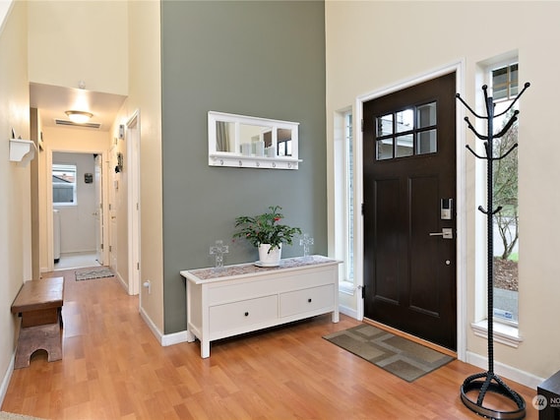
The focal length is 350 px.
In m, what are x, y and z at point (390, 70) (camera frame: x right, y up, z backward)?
(1.00, 1.26, -3.17)

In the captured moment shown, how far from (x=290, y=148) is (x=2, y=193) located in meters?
2.41

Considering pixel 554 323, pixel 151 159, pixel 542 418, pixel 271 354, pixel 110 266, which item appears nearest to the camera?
pixel 542 418

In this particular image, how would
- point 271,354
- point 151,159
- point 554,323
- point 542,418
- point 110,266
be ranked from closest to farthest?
point 542,418 → point 554,323 → point 271,354 → point 151,159 → point 110,266

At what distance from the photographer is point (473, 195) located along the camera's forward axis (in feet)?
8.30

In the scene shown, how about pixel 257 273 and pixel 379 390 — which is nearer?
pixel 379 390

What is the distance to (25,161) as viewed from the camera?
2.93 metres

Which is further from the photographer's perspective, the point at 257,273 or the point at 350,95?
the point at 350,95

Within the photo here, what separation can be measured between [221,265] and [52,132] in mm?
4635

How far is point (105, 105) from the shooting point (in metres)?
4.62

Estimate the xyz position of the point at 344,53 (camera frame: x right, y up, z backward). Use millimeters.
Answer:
(688, 1651, -3714)

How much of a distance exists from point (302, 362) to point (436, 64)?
255cm

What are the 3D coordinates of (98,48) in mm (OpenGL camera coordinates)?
(-2028, 1810, -4030)

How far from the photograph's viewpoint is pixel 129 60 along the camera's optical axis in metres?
4.14

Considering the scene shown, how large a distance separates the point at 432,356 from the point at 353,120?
7.43 ft

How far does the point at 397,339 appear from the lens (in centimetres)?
300

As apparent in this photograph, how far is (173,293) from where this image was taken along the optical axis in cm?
310

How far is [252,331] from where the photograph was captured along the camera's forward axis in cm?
323

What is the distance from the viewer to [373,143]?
338 cm

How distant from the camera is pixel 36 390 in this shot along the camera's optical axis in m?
2.34

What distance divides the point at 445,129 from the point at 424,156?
269 mm

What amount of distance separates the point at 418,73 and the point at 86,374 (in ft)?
11.3

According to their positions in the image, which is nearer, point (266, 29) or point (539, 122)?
point (539, 122)
